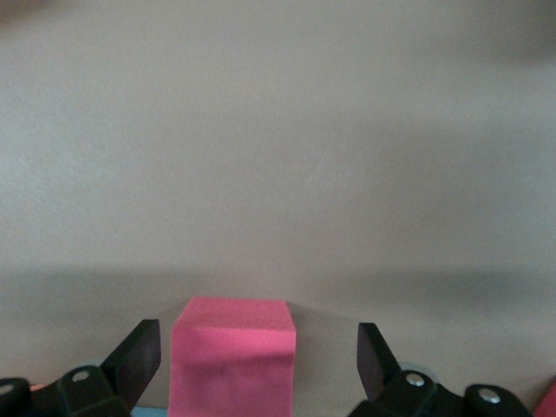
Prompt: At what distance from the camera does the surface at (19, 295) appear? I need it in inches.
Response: I'd estimate 8.0 inches.

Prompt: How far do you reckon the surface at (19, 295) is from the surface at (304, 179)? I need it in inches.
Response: It comes to 7.5 inches.

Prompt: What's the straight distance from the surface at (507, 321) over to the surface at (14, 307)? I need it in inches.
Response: Estimated: 12.7 inches.

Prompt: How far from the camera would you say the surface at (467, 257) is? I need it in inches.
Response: Depth: 9.1 inches.

